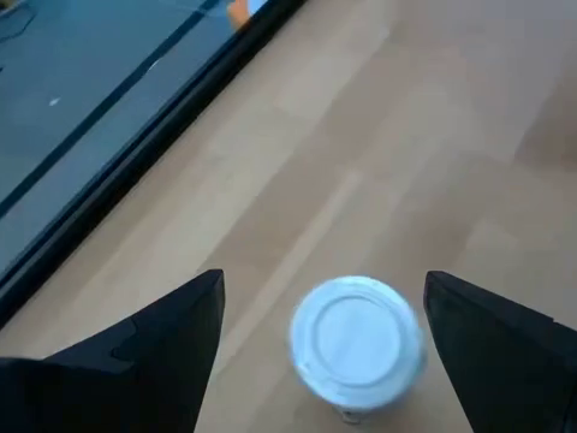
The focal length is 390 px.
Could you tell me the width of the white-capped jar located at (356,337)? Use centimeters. 4.5
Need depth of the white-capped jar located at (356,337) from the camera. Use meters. 0.133
